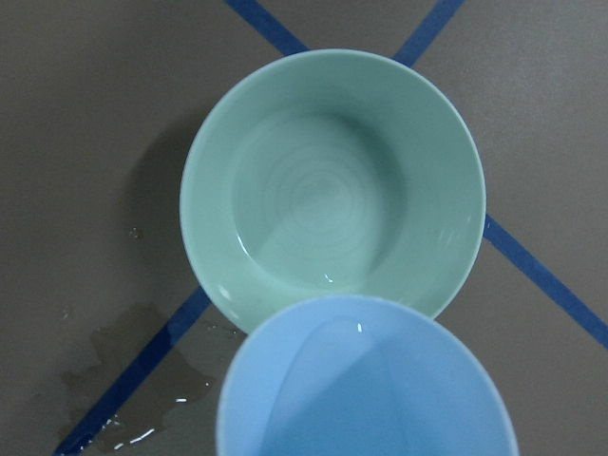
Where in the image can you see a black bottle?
Black bottle not found.
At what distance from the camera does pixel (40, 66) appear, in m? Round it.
About 0.19 m.
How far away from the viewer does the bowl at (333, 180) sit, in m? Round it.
About 0.21 m.
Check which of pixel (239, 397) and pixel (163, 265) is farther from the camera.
Pixel (163, 265).
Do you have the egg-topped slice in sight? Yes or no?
No.
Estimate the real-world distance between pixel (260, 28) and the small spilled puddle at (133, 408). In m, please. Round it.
About 0.19 m.
